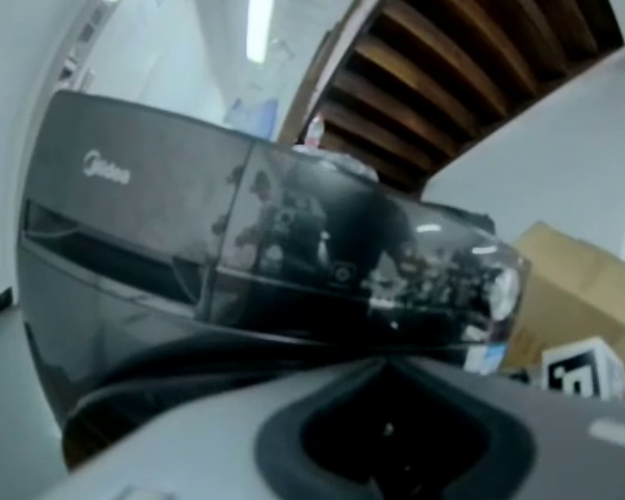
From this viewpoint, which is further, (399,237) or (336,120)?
(336,120)

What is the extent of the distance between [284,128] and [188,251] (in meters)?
1.81

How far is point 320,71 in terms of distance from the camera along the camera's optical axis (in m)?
1.60

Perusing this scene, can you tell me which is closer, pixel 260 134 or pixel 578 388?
pixel 578 388

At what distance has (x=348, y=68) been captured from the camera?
4.163ft

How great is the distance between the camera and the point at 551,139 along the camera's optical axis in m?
0.88

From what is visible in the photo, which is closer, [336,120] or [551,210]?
[551,210]

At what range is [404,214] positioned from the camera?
0.17m

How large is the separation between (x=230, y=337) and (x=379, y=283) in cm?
12.0

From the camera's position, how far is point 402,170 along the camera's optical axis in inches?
80.32

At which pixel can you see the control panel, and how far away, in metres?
(351, 251), 0.170 metres

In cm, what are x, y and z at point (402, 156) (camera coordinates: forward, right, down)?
(175.9, 72.5, -80.6)

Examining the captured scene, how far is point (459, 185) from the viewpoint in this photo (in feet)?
5.41

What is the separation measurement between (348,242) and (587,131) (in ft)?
5.83

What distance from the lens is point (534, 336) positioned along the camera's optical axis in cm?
48.7

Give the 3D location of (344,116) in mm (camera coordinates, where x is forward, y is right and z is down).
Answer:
(1569, 188, -992)

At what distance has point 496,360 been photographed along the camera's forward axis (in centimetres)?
24.7

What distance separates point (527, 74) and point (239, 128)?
1812mm
